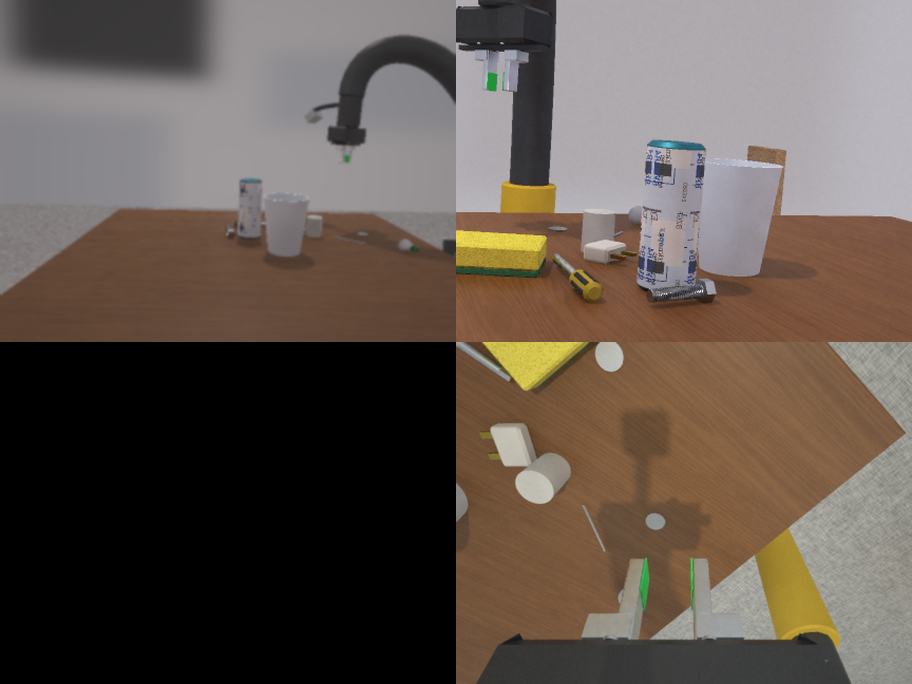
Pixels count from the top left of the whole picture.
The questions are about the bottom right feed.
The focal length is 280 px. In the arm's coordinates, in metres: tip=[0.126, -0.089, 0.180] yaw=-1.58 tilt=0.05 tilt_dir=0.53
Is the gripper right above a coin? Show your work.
Coin: pixel (655, 521)
Spot straight below the gripper: (681, 453)
Error right in the image: about -0.033 m
Error up in the image: about -0.083 m
Image right, in the arm's axes = (cos(yaw), sin(yaw)) = (cos(-1.58), sin(-1.58)) = (-0.009, -1.000)
Image up, in the arm's axes = (-sin(yaw), cos(yaw)) = (1.000, -0.009)
Move = error right * image right + error up * image up = -0.033 * (-0.009, -1.000) + (-0.083) * (1.000, -0.009) = (-0.083, 0.034) m
Goal = tip + move = (0.126, -0.089) + (-0.083, 0.034) = (0.043, -0.055) m
Length of the move = sqrt((-0.083)^2 + 0.034^2) = 0.090 m
Lined up (within 0.02 m)? 0.090 >= 0.02, so no
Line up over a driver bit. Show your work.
Driver bit: pixel (594, 526)
Spot straight below the gripper: (681, 453)
Error right in the image: about -0.108 m
Error up in the image: about -0.091 m
Image right, in the arm's axes = (cos(yaw), sin(yaw)) = (cos(-1.58), sin(-1.58)) = (-0.009, -1.000)
Image up, in the arm's axes = (-sin(yaw), cos(yaw)) = (1.000, -0.009)
Move = error right * image right + error up * image up = -0.108 * (-0.009, -1.000) + (-0.091) * (1.000, -0.009) = (-0.090, 0.109) m
Goal = tip + move = (0.126, -0.089) + (-0.090, 0.109) = (0.036, 0.020) m
Length of the move = sqrt((-0.090)^2 + 0.109^2) = 0.141 m
Lined up already (within 0.02 m)? 0.141 >= 0.02, so no
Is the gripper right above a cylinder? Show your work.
Cylinder: pixel (542, 478)
Spot straight below the gripper: (681, 453)
Error right in the image: about -0.127 m
Error up in the image: about -0.007 m
Image right, in the arm's axes = (cos(yaw), sin(yaw)) = (cos(-1.58), sin(-1.58)) = (-0.009, -1.000)
Image up, in the arm's axes = (-sin(yaw), cos(yaw)) = (1.000, -0.009)
Move = error right * image right + error up * image up = -0.127 * (-0.009, -1.000) + (-0.007) * (1.000, -0.009) = (-0.006, 0.127) m
Goal = tip + move = (0.126, -0.089) + (-0.006, 0.127) = (0.120, 0.038) m
Length of the move = sqrt((-0.006)^2 + 0.127^2) = 0.127 m
Lined up (within 0.02 m)? 0.127 >= 0.02, so no
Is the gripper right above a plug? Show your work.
Plug: pixel (511, 444)
Spot straight below the gripper: (681, 453)
Error right in the image: about -0.164 m
Error up in the image: about 0.016 m
Image right, in the arm's axes = (cos(yaw), sin(yaw)) = (cos(-1.58), sin(-1.58)) = (-0.009, -1.000)
Image up, in the arm's axes = (-sin(yaw), cos(yaw)) = (1.000, -0.009)
Move = error right * image right + error up * image up = -0.164 * (-0.009, -1.000) + 0.016 * (1.000, -0.009) = (0.017, 0.164) m
Goal = tip + move = (0.126, -0.089) + (0.017, 0.164) = (0.143, 0.075) m
Length of the move = sqrt(0.017^2 + 0.164^2) = 0.165 m
Lined up (within 0.02 m)? 0.165 >= 0.02, so no
